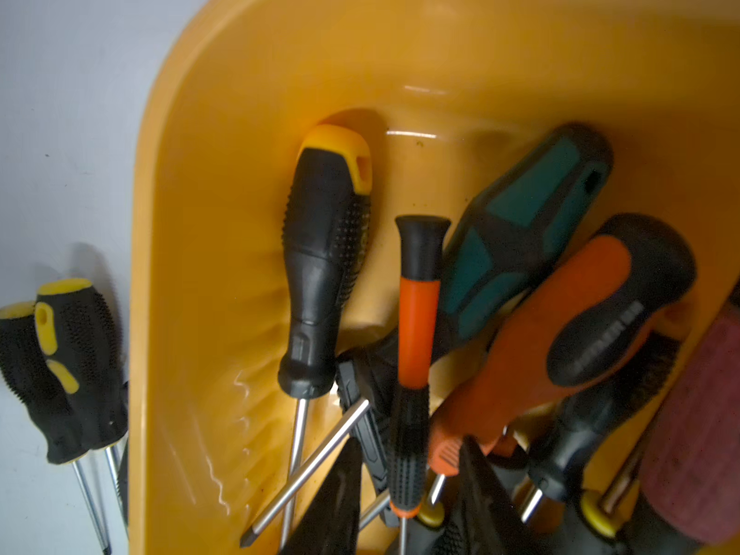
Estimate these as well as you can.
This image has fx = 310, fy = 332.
vertical offset, wrist-cam image, gripper line to the orange-handled screwdriver at <576, 330>
Answer in millimetres. Positive means up.
Answer:
38
Could you estimate how far the orange-handled screwdriver at <576, 330> is from the camera? Answer in millimetres.
Answer:
83
In this wrist-cam shot, is the orange-handled screwdriver at <576, 330> on the left or the right side of the fingers?
Answer:
right
